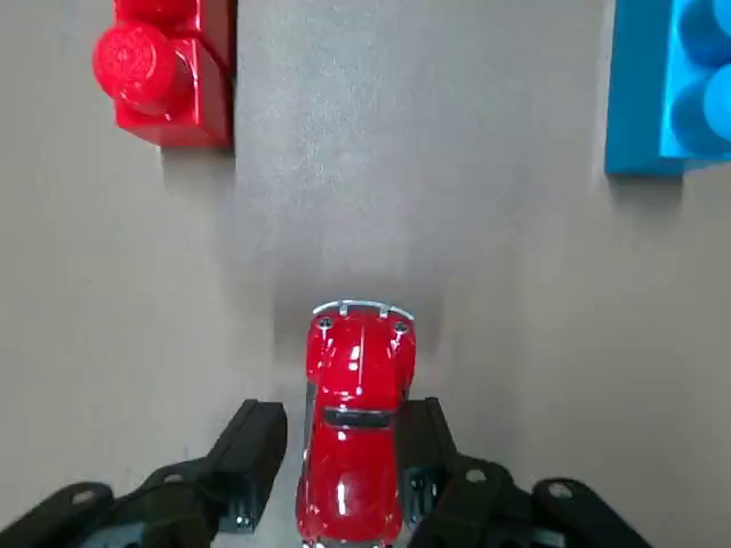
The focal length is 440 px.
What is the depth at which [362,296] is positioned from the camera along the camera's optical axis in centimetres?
20.0

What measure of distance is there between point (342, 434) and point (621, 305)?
0.14m

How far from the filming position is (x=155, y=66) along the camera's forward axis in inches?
5.43

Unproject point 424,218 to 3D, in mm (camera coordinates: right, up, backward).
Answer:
(25, 27, -198)

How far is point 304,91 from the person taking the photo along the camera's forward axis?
193mm

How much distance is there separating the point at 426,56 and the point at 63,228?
17.8cm

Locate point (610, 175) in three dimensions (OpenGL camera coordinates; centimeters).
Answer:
(10.9, 4.7, -19.9)

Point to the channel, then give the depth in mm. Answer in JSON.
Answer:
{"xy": [417, 113], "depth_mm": 195}

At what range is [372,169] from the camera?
0.20 metres

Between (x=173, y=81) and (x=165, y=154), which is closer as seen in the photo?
(x=173, y=81)

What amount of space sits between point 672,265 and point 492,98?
0.11m

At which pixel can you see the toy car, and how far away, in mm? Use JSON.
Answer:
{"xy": [353, 421], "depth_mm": 161}

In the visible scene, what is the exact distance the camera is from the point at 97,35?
189 millimetres

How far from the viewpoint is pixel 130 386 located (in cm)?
20.0

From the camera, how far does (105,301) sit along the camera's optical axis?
0.20m

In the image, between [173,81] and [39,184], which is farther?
[39,184]

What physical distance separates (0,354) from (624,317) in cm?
28.5

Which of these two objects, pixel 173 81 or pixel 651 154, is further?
pixel 651 154

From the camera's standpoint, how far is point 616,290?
0.20 metres
